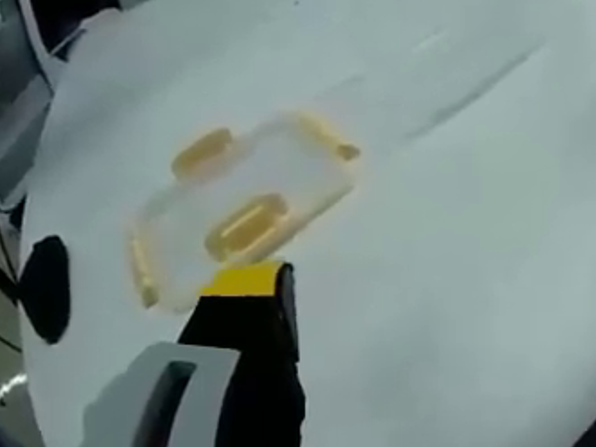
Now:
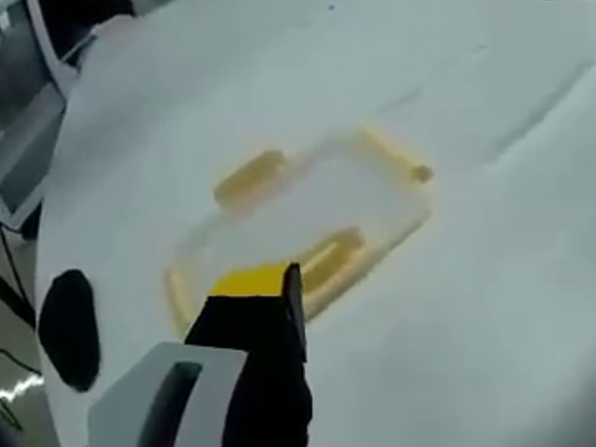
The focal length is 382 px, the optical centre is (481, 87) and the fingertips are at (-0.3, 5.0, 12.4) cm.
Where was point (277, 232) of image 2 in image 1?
[221, 201]
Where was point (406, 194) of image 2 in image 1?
[333, 170]
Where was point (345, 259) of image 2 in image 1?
[269, 223]
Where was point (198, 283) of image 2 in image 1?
[157, 246]
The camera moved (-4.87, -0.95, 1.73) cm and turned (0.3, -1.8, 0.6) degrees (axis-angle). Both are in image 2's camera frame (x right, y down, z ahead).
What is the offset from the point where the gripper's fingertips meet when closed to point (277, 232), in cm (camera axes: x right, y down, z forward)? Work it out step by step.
Match in image 1: (221, 201)
Lens distortion: too large to triangulate
Estimated depth ≈ 21.8 cm
Right of the camera ≈ -13.8 cm
Down from the camera ≈ 9.8 cm
From the fingertips = (right, down, depth) − fingertips = (-13.8, 9.8, 21.8) − (-0.3, 5.0, 12.4) = (-13.5, 4.8, 9.4) cm
Would closing now pinch that exact spot? no
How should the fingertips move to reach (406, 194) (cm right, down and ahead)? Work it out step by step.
Match in image 1: (333, 170)
Lens distortion: too large to triangulate
Estimated depth ≈ 24.6 cm
Right of the camera ≈ -5.0 cm
Down from the camera ≈ 7.2 cm
From the fingertips = (right, down, depth) − fingertips = (-5.0, 7.2, 24.6) − (-0.3, 5.0, 12.4) = (-4.7, 2.2, 12.2) cm
Would closing now pinch that exact spot? no
